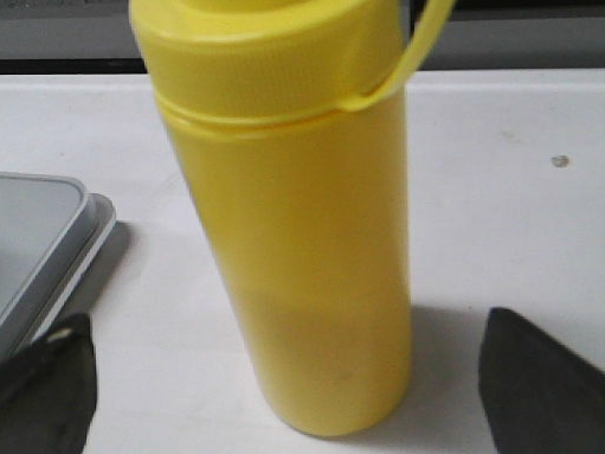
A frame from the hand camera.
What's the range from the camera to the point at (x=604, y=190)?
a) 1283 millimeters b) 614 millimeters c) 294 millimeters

c

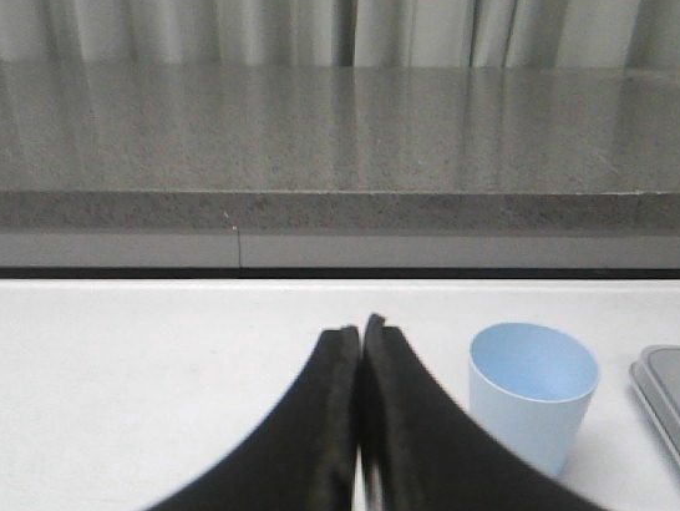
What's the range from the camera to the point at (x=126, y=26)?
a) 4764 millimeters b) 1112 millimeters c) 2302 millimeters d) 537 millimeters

b

